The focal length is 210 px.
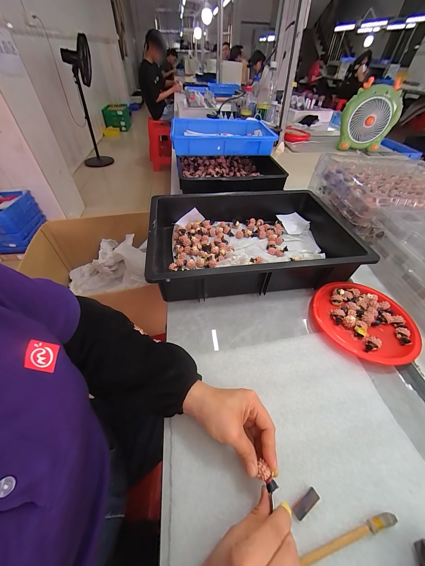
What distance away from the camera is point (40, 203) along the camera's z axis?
6.097 feet

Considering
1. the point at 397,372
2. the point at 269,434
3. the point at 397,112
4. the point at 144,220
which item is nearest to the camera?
the point at 269,434

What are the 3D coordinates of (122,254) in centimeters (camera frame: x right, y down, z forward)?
(-30.1, -9.5, 71.9)

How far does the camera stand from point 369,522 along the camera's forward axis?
0.775ft

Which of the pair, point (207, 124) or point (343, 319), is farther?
point (207, 124)

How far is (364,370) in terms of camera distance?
1.179 feet

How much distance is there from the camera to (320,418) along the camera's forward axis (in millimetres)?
307

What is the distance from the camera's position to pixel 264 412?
0.845 feet

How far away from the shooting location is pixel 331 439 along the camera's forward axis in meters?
0.291

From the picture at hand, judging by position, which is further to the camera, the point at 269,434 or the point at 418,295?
the point at 418,295

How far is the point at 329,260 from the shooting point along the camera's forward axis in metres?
0.409

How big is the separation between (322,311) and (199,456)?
332mm

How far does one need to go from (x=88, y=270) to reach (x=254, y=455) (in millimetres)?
806

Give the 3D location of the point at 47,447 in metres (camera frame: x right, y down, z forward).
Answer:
(-0.145, 0.144, 0.189)

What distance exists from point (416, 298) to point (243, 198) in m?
0.458

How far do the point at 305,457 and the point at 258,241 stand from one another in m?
0.456

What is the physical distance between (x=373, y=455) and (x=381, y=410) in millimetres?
65

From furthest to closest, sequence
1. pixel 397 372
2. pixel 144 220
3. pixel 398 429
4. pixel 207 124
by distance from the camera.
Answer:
1. pixel 207 124
2. pixel 144 220
3. pixel 397 372
4. pixel 398 429

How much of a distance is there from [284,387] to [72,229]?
0.829 metres

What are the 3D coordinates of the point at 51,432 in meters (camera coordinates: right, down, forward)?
(-0.147, 0.136, 0.196)

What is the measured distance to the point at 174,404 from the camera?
10.85 inches

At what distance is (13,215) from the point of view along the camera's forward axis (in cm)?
168.8
